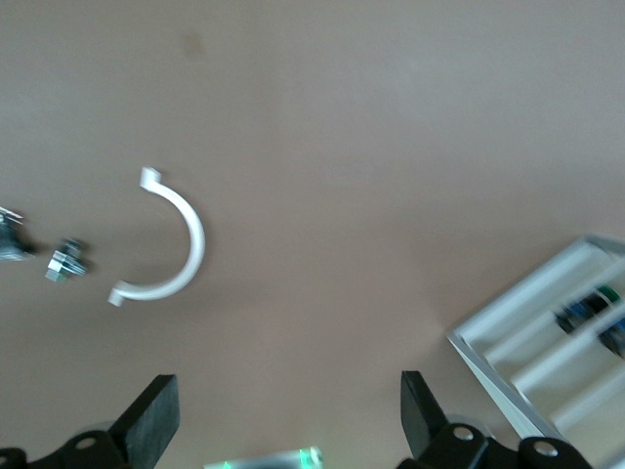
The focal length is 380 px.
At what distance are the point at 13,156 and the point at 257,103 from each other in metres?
0.316

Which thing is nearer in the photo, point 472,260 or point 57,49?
point 57,49

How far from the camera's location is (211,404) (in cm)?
59.6

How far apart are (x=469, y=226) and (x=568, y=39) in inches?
11.34

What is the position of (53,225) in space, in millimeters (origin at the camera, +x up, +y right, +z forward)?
(18, -351, 501)

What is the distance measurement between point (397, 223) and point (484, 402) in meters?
0.368

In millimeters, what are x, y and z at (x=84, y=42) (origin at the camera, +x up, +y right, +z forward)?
(238, -280, 454)

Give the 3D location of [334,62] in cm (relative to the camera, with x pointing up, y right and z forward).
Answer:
(23.1, 2.5, 49.3)

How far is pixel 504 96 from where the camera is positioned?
530 mm

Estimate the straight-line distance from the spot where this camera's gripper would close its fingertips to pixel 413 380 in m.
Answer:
0.054

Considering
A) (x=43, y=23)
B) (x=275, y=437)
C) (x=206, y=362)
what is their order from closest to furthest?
(x=43, y=23)
(x=206, y=362)
(x=275, y=437)

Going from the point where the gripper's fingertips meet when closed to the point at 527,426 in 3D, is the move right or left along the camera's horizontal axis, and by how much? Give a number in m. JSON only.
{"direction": "right", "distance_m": 0.259}

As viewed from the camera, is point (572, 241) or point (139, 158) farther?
point (572, 241)

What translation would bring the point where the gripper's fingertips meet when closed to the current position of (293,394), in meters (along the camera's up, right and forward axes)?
(-0.189, -0.025, 0.445)

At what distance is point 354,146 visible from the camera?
523mm

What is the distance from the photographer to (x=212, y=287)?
55.0 centimetres

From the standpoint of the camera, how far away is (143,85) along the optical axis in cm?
47.3

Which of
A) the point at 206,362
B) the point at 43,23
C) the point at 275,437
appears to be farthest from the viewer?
the point at 275,437

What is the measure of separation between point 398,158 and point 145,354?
0.470 m

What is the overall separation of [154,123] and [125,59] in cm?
8.1

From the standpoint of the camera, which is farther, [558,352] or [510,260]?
[510,260]

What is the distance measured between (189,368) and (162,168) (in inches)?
11.91

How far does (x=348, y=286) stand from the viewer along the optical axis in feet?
1.884

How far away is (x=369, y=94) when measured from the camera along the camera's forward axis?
1.668 ft

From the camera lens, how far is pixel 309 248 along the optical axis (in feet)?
1.811

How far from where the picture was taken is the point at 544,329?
1.712 feet

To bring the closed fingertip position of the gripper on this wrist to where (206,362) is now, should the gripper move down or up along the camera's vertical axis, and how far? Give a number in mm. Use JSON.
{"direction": "down", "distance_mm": 128}
